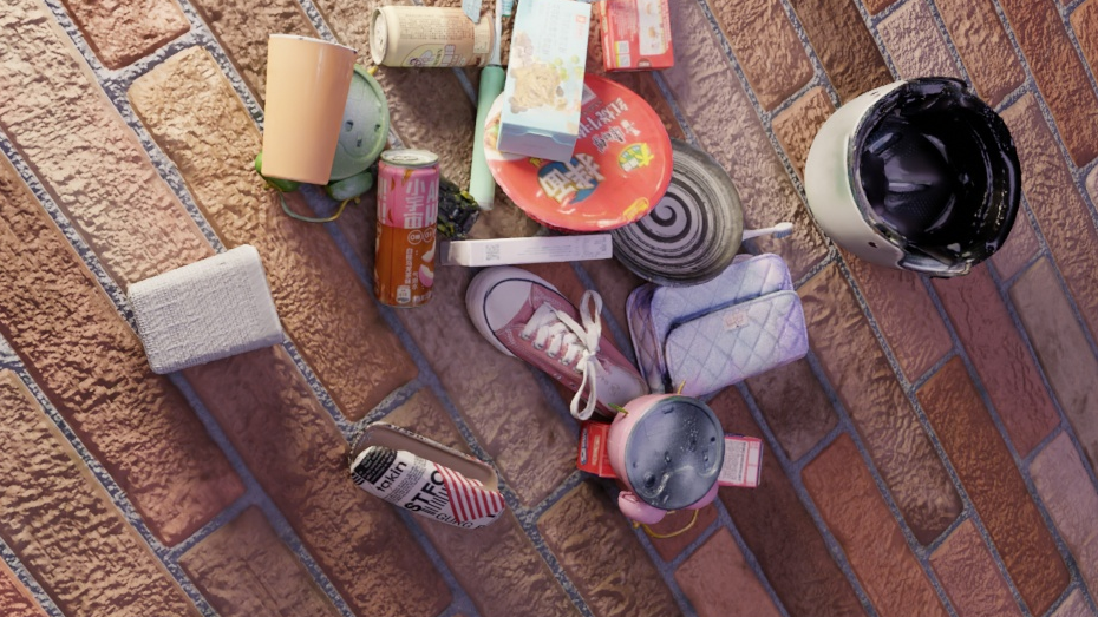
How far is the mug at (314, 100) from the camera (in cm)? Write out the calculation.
Opposite edges: (313, 37), (291, 180)
Physical size ≈ 12.8 cm
Size in the image = √((313 − 291)² + (180 − 37)²) = 145 px
Focal length ≈ 1080 px
Distance from the camera = focal length × physical size / size in the image = 1080 × 12.8 / 145 = 95.3 cm
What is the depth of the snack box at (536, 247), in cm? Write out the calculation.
Opposite edges: (440, 255), (612, 246)
Physical size ≈ 17.5 cm
Size in the image = √((612 − 440)² + (255 − 246)²) = 172 px
Distance from the camera = focal length × physical size / size in the image = 1080 × 17.5 / 172 = 109.9 cm
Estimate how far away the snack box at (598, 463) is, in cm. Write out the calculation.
Opposite edges: (578, 448), (761, 464)
Physical size ≈ 20.2 cm
Size in the image = √((761 − 578)² + (464 − 448)²) = 184 px
Distance from the camera = focal length × physical size / size in the image = 1080 × 20.2 / 184 = 118.6 cm
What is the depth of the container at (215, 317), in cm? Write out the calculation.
Opposite edges: (138, 332), (270, 291)
Physical size ≈ 12.4 cm
Size in the image = √((270 − 138)² + (332 − 291)²) = 138 px
Distance from the camera = focal length × physical size / size in the image = 1080 × 12.4 / 138 = 97.0 cm
